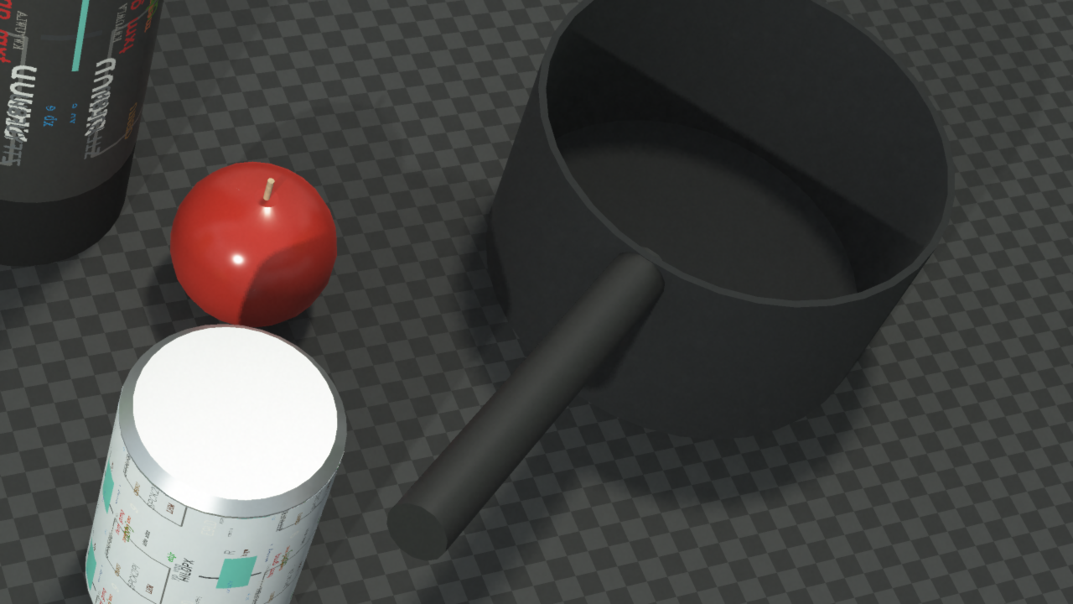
### Is the gap between the camera and the can at (215,471) smaller than 100 cm?
yes

### Calculate the distance from the can at (215,471) to pixel (813,457).
29.6 cm

### Please tell me the depth of pixel (731,431) as seen from the camera.
93.3 cm

### What's the spatial distance between pixel (218,422) and pixel (89,212)?
17.3 cm

### Is pixel (857,296) farther from the camera than pixel (360,13), or is it the other way around?
pixel (360,13)

### Say the depth of pixel (218,422).
74.9 cm

### Depth estimate for pixel (633,210), please.
99.0 cm

